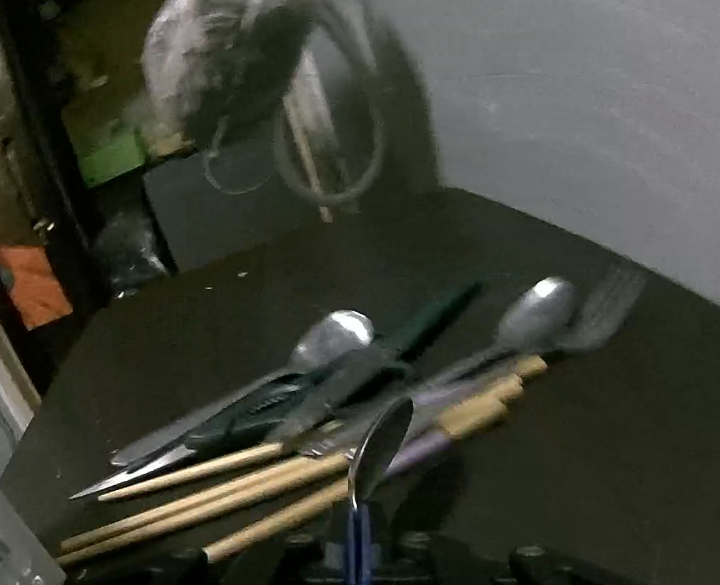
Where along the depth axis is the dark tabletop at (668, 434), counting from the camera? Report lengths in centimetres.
Around 18.6 cm.
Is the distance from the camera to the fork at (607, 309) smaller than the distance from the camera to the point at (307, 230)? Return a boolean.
true
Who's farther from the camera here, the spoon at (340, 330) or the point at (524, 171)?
The more distant is the point at (524, 171).
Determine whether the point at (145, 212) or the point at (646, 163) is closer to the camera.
It looks like the point at (646, 163) is nearer.
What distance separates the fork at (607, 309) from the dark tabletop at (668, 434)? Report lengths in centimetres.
Best guess: 11.5 cm.
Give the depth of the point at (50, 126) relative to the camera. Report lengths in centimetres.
It's about 164.7 cm away.
